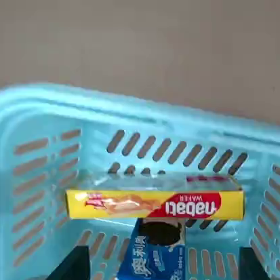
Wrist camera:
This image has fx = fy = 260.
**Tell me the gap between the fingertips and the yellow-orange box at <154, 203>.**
~13.4 cm

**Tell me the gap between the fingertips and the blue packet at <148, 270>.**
~9.6 cm

